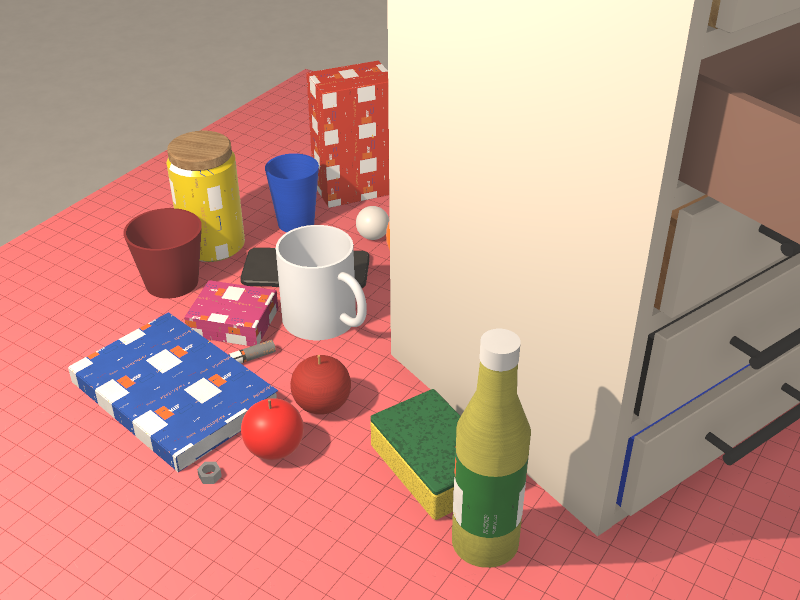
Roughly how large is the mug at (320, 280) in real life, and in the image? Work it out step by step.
Physical size ~ 12.8 cm
Endpoints: (316, 225), (326, 339)
Size in the image = sqrt((326 - 316)**2 + (339 - 225)**2) = 114 px
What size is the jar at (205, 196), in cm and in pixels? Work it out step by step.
Physical size ~ 15.9 cm
Endpoints: (197, 131), (213, 261)
Size in the image = sqrt((213 - 197)**2 + (261 - 131)**2) = 131 px
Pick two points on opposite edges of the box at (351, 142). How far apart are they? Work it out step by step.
Physical size ~ 17.6 cm
Endpoints: (346, 66), (355, 201)
Size in the image = sqrt((355 - 346)**2 + (201 - 66)**2) = 135 px
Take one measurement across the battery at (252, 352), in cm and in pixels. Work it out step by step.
Physical size ~ 4.6 cm
Endpoints: (234, 358), (274, 345)
Size in the image = sqrt((274 - 234)**2 + (358 - 345)**2) = 42 px
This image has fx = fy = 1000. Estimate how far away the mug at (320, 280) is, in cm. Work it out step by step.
Distance = focal length * physical size / size in the image = 1000 * 12.8 / 114 = 112.3 cm
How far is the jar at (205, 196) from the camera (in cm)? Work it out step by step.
Distance = focal length * physical size / size in the image = 1000 * 15.9 / 131 = 121.4 cm
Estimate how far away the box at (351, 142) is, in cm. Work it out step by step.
Distance = focal length * physical size / size in the image = 1000 * 17.6 / 135 = 130.4 cm
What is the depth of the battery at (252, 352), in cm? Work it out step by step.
Distance = focal length * physical size / size in the image = 1000 * 4.6 / 42 = 109.5 cm
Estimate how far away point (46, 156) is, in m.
3.116
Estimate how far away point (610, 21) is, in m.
0.659
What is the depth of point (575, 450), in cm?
87.5
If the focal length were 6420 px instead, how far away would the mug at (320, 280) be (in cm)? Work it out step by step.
Distance = focal length * physical size / size in the image = 6420 * 12.8 / 114 = 720.8 cm
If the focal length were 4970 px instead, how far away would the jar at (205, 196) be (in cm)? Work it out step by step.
Distance = focal length * physical size / size in the image = 4970 * 15.9 / 131 = 603.2 cm
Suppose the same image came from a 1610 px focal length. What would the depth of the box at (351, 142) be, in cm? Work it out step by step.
Distance = focal length * physical size / size in the image = 1610 * 17.6 / 135 = 209.9 cm
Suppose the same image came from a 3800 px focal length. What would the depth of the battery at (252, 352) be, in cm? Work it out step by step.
Distance = focal length * physical size / size in the image = 3800 * 4.6 / 42 = 416.2 cm
